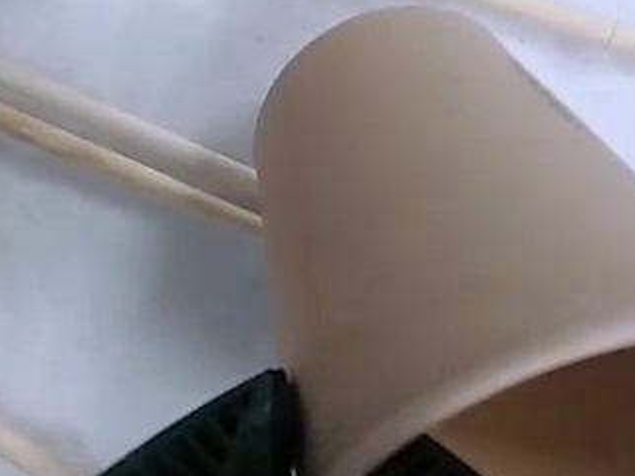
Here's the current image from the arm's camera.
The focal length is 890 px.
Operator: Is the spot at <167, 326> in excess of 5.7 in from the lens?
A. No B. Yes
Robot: B.
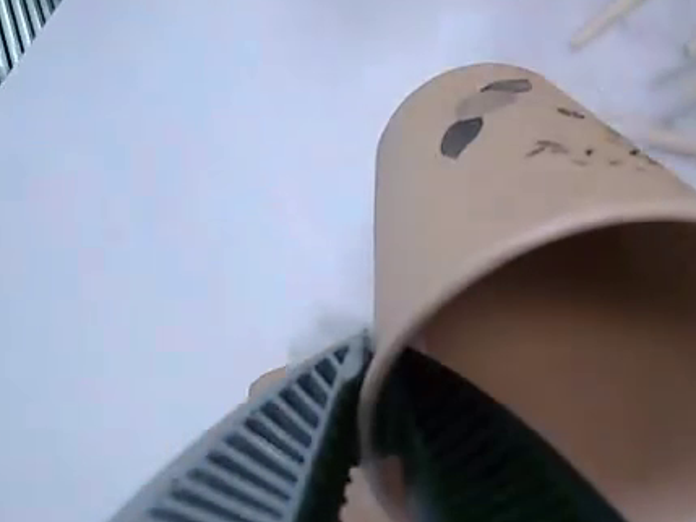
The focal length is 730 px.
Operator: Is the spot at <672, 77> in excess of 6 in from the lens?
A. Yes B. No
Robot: A.
